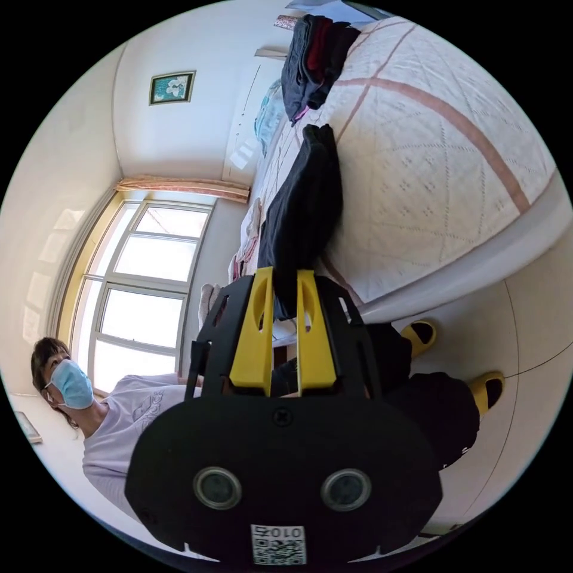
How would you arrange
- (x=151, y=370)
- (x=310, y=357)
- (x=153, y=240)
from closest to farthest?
1. (x=310, y=357)
2. (x=151, y=370)
3. (x=153, y=240)

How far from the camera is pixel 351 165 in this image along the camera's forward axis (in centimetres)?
12.7

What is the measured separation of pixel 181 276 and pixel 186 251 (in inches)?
14.67

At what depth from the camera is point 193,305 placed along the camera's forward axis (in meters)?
1.72

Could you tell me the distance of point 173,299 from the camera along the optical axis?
67.13 inches

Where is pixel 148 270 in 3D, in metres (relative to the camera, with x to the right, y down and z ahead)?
(-1.733, -0.279, 1.666)

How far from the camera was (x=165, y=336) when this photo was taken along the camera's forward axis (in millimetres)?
1543

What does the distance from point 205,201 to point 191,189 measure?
12.24 inches

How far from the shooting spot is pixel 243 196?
210.7 cm

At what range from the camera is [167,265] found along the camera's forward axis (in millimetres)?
1782

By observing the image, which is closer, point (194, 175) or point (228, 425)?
point (228, 425)

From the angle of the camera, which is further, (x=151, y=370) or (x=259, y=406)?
(x=151, y=370)

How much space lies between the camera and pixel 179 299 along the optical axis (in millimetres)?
1720

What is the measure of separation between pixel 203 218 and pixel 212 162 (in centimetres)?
84.7

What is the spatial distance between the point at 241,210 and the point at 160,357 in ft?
7.32

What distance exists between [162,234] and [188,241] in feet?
1.40

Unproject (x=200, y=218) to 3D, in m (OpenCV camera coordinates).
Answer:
(-1.306, -1.119, 2.193)

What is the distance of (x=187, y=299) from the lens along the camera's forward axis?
1712 mm

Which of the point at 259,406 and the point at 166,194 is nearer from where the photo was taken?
the point at 259,406

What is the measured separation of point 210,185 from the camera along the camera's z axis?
196.4 centimetres

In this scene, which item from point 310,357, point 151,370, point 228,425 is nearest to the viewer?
point 228,425

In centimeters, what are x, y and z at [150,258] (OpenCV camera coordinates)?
(-178.1, -44.4, 171.8)

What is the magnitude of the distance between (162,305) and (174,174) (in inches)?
72.90
